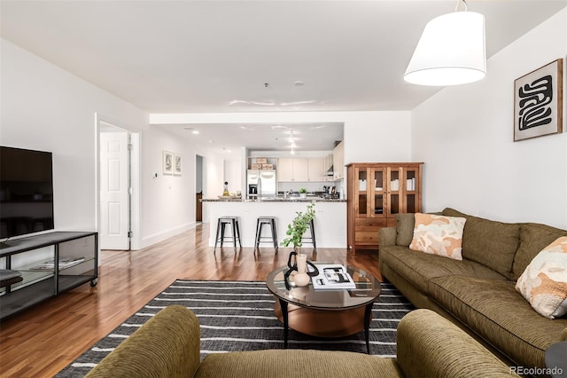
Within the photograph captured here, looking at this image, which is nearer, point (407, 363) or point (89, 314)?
point (407, 363)

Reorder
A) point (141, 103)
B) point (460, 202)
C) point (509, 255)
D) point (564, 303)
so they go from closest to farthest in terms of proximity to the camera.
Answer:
1. point (564, 303)
2. point (509, 255)
3. point (460, 202)
4. point (141, 103)

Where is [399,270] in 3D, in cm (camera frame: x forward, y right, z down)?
(274, 115, 81)

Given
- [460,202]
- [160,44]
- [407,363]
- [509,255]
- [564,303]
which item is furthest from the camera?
[460,202]

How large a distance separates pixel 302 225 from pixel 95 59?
300 cm

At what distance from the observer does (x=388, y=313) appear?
2498mm

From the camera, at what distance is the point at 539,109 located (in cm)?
238

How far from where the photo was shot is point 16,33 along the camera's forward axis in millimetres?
2586

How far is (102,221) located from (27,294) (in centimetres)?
271

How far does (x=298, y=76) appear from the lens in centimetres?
355

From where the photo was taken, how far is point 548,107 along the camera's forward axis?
2.29m

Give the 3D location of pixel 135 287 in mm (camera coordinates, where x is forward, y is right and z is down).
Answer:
(3180, -1715, 1142)

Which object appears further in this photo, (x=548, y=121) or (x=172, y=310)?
(x=548, y=121)

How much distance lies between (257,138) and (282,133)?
918 millimetres

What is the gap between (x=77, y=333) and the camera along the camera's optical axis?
2.21 metres

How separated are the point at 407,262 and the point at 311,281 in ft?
3.50

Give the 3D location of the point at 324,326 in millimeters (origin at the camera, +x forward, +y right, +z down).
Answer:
(1945, 291, 974)

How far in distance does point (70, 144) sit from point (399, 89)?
452cm

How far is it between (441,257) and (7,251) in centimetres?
383

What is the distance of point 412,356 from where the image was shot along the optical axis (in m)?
1.03

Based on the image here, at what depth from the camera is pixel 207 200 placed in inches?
213

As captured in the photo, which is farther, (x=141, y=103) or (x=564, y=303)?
(x=141, y=103)

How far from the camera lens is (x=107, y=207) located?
5.07m
